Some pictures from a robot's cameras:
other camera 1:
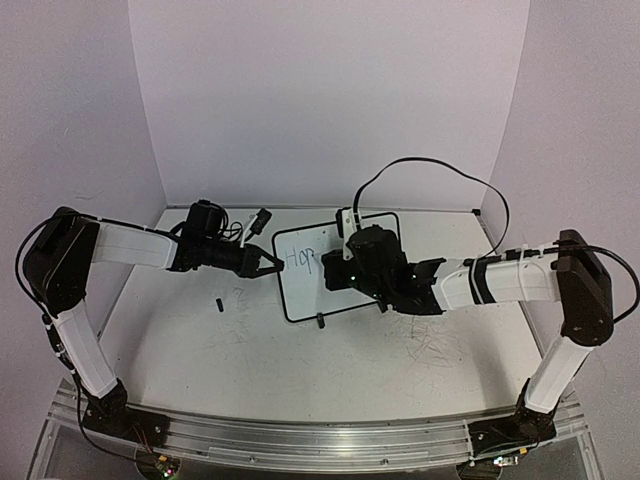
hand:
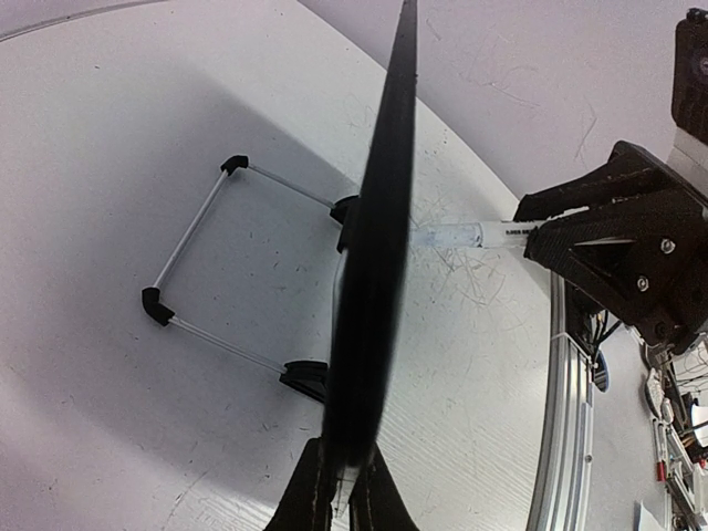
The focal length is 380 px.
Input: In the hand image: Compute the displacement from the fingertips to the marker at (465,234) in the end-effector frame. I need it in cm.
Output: 4.4 centimeters to the right, 3.8 centimeters up, 6.2 centimeters forward
